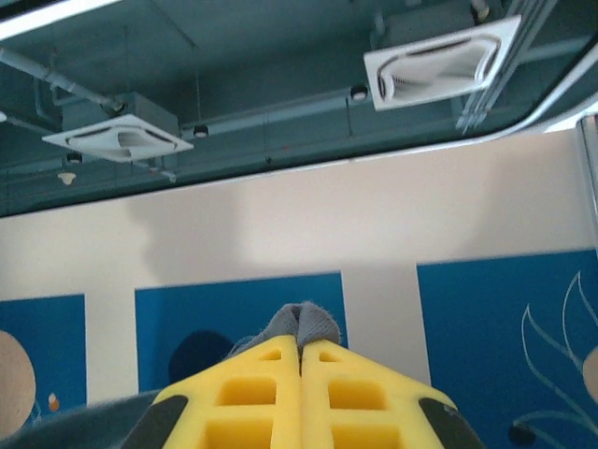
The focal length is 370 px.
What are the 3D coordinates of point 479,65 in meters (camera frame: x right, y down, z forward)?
(1.324, -1.156, 2.638)

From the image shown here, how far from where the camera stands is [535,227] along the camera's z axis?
551mm

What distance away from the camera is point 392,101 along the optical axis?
296.5 centimetres

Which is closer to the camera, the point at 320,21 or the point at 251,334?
the point at 251,334

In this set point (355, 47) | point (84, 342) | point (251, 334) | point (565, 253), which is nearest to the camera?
point (565, 253)

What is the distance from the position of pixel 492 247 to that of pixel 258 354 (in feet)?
1.886

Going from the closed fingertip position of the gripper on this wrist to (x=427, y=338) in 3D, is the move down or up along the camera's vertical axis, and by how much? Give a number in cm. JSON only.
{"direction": "down", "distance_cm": 14.5}

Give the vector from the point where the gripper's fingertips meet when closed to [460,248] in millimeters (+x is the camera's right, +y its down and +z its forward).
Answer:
(255, 4, 482)

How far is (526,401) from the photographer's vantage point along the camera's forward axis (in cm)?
53.4

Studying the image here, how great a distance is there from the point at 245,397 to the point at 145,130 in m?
3.337

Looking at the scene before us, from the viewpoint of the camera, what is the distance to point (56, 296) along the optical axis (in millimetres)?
774

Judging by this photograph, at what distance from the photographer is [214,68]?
11.133 ft

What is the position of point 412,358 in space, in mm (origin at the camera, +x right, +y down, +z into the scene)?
(183, 213, 580)

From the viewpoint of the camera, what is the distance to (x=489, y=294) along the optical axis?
0.559m

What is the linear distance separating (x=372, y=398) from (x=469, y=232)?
565 millimetres

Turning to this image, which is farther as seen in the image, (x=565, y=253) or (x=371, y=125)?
(x=371, y=125)

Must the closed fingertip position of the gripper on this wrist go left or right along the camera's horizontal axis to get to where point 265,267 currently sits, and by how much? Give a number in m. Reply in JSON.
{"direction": "left", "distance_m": 0.057}

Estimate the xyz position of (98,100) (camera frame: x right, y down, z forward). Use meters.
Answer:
(-1.488, -0.928, 2.728)

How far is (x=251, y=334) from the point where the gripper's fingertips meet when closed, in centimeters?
58.7

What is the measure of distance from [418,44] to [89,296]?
93.48 inches

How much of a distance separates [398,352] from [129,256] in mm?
539

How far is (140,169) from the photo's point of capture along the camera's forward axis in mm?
3958

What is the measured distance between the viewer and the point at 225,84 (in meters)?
3.474

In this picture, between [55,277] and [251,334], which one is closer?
[251,334]

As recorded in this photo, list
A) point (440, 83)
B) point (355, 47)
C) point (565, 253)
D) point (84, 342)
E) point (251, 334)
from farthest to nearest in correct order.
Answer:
1. point (355, 47)
2. point (440, 83)
3. point (84, 342)
4. point (251, 334)
5. point (565, 253)

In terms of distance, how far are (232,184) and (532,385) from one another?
0.582 meters

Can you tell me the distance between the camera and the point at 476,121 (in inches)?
140.57
